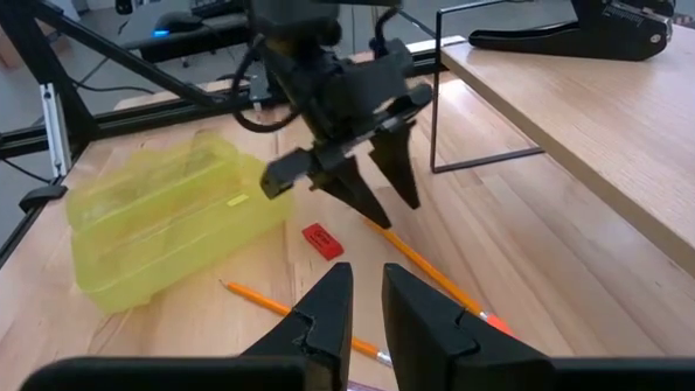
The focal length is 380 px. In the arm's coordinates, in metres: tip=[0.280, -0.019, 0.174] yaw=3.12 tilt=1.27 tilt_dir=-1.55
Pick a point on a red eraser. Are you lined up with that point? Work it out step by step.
Red eraser: at (322, 241)
Spot straight below the gripper: below the image
Offset right in the image ≈ -0.049 m
Offset up in the image ≈ 0.213 m
Image right, in the arm's axes = (cos(yaw), sin(yaw)) = (cos(3.12), sin(3.12)) = (-1.000, 0.022)
Image up, in the arm's axes = (-sin(yaw), cos(yaw)) = (-0.022, -1.000)
Move = offset right × image right + offset up × image up = -0.049 × (-1.000, 0.022) + 0.213 × (-0.022, -1.000) = (0.044, -0.214) m
Target = tip + move = (0.280, -0.019) + (0.044, -0.214) = (0.324, -0.233) m
Length of the move = √(0.044² + (-0.214)²) = 0.218 m
Lined up (within 0.02 m)? 0.218 ≥ 0.02, so no
